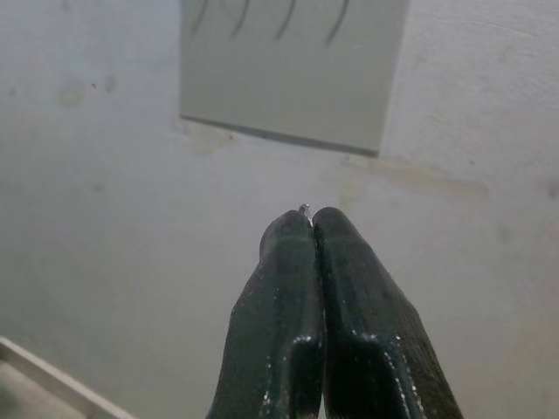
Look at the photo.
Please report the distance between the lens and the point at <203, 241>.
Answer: 575 mm
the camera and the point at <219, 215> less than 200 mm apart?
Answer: no
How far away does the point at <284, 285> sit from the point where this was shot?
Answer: 63 mm
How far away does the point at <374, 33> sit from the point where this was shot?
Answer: 379 mm
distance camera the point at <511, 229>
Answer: 382 mm
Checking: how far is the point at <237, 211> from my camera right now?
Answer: 529 mm
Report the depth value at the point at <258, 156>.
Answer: 485 mm
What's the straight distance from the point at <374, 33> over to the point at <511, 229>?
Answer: 257 mm
